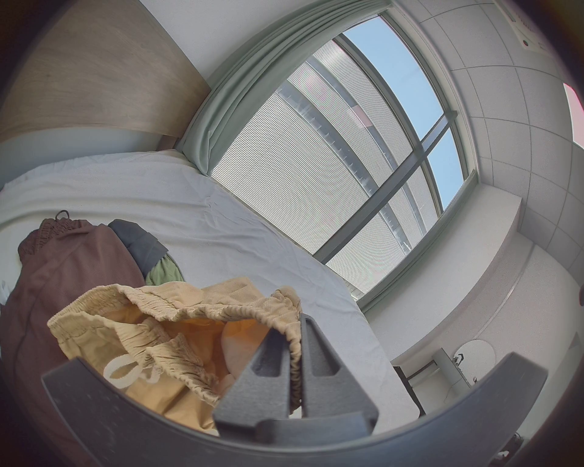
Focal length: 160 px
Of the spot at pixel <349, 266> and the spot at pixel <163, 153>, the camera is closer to the spot at pixel <163, 153>.
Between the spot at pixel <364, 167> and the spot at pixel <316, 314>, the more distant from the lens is the spot at pixel <364, 167>.
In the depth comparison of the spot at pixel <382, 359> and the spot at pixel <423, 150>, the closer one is the spot at pixel <382, 359>.
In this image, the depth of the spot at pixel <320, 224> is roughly 1.5 meters.
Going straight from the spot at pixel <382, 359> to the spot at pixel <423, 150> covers 2.0 meters.
